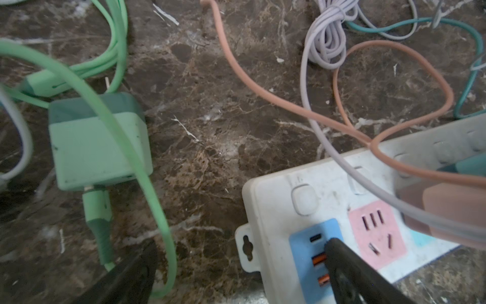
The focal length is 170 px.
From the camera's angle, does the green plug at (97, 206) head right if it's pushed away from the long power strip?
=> No
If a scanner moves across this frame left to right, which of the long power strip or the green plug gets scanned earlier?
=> The green plug
